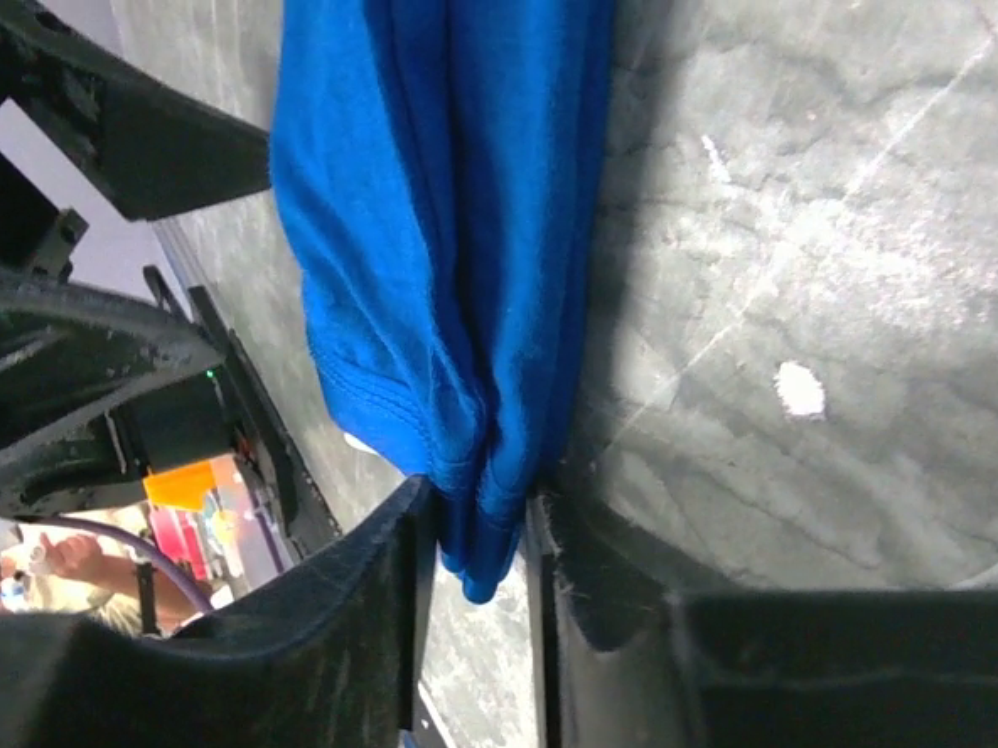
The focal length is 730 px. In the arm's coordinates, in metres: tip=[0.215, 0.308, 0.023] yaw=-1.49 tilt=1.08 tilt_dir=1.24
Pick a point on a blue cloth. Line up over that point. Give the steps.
Blue cloth: at (442, 96)
Going straight down, the gripper lands at: (484, 492)
Offset right in the image ≈ -0.006 m
Offset up in the image ≈ 0.075 m
Image right, in the arm's axes = (cos(yaw), sin(yaw)) = (cos(-1.49), sin(-1.49)) = (0.081, -0.997)
Image up, in the arm's axes = (-sin(yaw), cos(yaw)) = (0.997, 0.081)
Move = offset right × image right + offset up × image up = -0.006 × (0.081, -0.997) + 0.075 × (0.997, 0.081) = (0.074, 0.012) m
New position = tip + move = (0.215, 0.308) + (0.074, 0.012) = (0.289, 0.320) m
Length of the move = √(0.074² + 0.012²) = 0.075 m
Lined up to begin with (within 0.02 m)? 0.075 ≥ 0.02, so no
